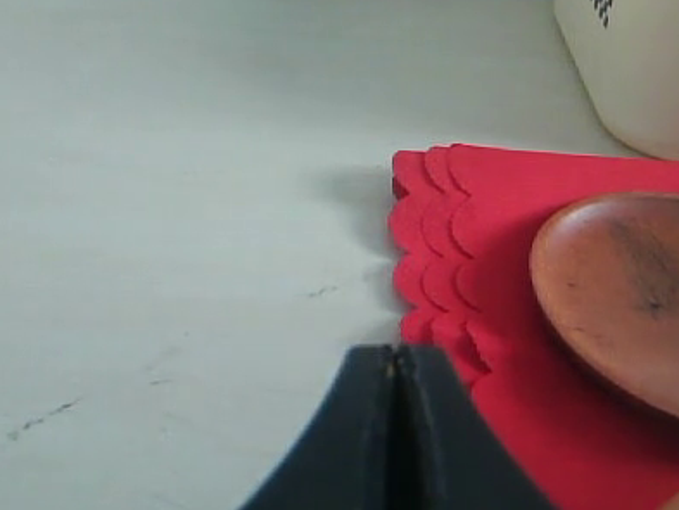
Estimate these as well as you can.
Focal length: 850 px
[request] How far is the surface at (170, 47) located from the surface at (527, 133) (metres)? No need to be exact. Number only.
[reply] 0.23
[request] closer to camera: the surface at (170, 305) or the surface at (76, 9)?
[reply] surface at (170, 305)
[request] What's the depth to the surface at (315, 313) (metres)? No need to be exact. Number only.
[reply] 0.37
